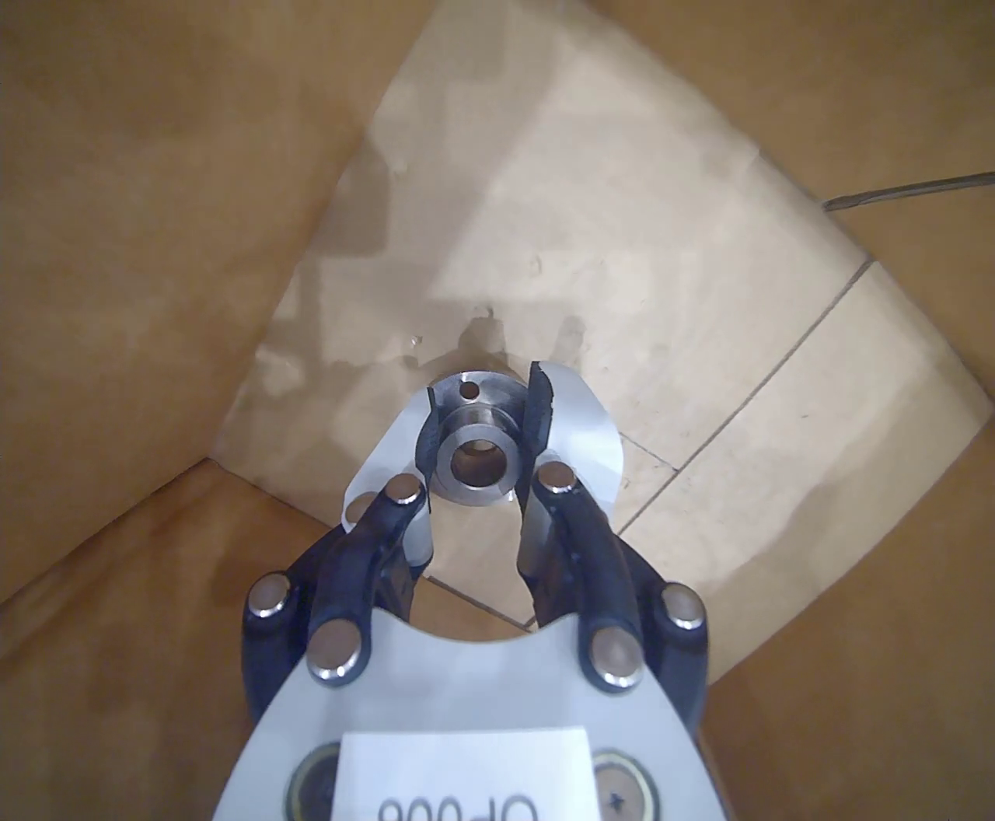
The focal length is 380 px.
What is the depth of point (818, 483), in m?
0.159
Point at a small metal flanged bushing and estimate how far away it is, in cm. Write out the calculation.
Pixel: (476, 459)
Edges: (479, 372), (479, 505)
Span in pixels = 505 - 372 = 133 px
Real span ≈ 4.8 cm
Depth = focal length * real span / span in pixels = 380 * 4.8 / 133 = 13.7 cm
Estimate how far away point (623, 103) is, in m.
0.118
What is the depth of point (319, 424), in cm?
15.7
